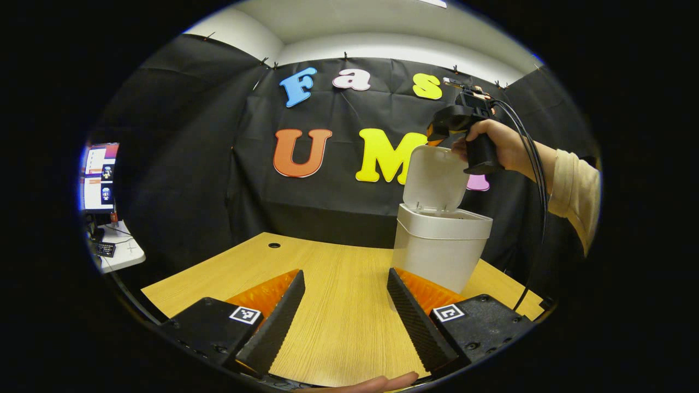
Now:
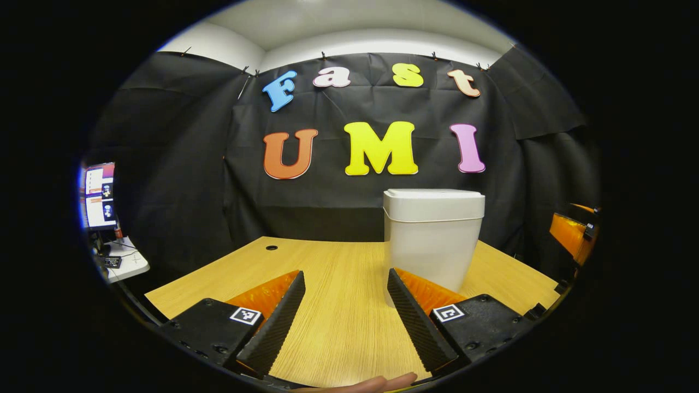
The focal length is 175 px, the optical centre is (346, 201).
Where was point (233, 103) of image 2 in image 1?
[248, 94]
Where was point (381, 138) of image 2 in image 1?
[394, 148]
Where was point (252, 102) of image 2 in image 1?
[267, 95]
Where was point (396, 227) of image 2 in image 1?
[411, 241]
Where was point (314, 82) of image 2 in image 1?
[334, 82]
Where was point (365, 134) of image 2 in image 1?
[379, 141]
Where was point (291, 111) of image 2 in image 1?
[307, 109]
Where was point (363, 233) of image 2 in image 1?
[367, 239]
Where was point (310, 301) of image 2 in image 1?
[318, 304]
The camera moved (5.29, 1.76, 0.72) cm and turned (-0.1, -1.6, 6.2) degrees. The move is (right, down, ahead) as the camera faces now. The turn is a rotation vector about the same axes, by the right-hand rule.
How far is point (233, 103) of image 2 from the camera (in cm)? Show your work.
Match in image 1: (248, 94)
Lens distortion: too large to triangulate
Depth ≈ 74.0 cm
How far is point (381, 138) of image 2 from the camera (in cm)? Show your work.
Match in image 1: (394, 148)
Lens distortion: too large to triangulate
Depth ≈ 76.7 cm
